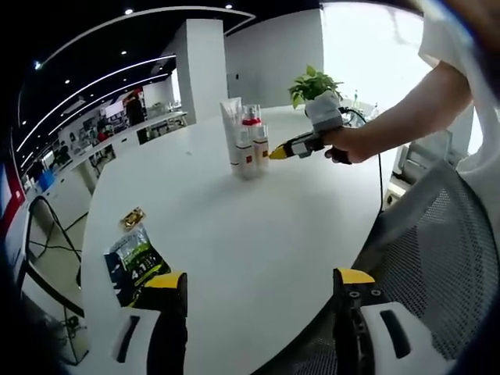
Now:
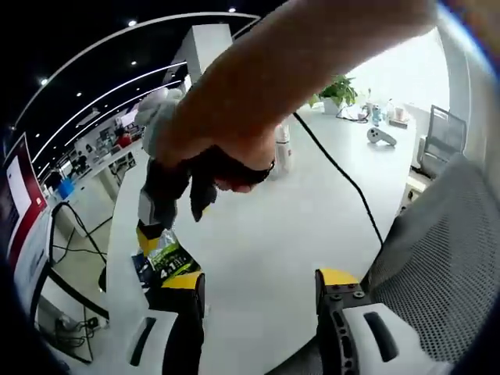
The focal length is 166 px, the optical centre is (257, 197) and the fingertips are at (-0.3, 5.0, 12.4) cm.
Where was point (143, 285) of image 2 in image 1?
[115, 286]
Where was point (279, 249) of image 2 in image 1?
[257, 249]
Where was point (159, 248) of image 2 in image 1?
[131, 247]
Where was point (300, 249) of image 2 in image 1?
[278, 250]
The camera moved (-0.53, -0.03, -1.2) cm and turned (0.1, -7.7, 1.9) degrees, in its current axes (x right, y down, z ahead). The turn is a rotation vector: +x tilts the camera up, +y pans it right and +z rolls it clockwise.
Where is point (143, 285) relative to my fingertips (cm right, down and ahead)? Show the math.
Match in image 1: (115, 286)
Lens distortion: too large to triangulate
Estimated depth ≈ 20.0 cm
Right of the camera ≈ -19.4 cm
Down from the camera ≈ 15.0 cm
Offset = (right, down, depth) − fingertips = (-19.4, 15.0, 20.0) − (-0.3, 5.0, 12.4) = (-19.1, 10.0, 7.6) cm
Is that point where the fingertips would close? no
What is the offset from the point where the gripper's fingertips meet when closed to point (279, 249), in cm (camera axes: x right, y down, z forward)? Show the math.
Match in image 1: (257, 249)
Lens distortion: small
With the camera's turn undone = (257, 249) rotated by (-0.1, 7.7, -1.9) degrees = (281, 249)
Shift in x = 281 − 279 = 2 px, too small to triangulate
Estimated depth ≈ 23.7 cm
Right of the camera ≈ 3.2 cm
Down from the camera ≈ 7.8 cm
Offset = (right, down, depth) − fingertips = (3.2, 7.8, 23.7) − (-0.3, 5.0, 12.4) = (3.5, 2.8, 11.3) cm
Is that point where the fingertips would close? no
